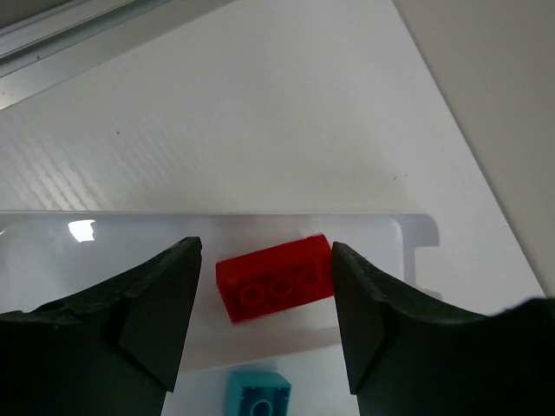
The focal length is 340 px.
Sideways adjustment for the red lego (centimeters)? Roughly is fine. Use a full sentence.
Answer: The left-right offset of the red lego with respect to the end effector is 1 centimeter right.
